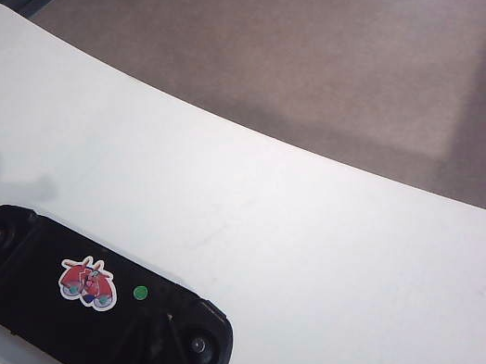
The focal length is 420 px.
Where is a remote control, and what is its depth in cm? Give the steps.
Position in the image: (32, 288)
Endpoints: (58, 360), (93, 242)
Size in pixels = sqrt((93 - 58)^2 + (360 - 242)^2) = 123 px
True size ≈ 8.3 cm
Depth = focal length * true size / size in pixels = 420 * 8.3 / 123 = 28.3 cm
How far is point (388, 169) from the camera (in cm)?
125.3
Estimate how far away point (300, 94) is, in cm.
143.0
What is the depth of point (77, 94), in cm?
43.8
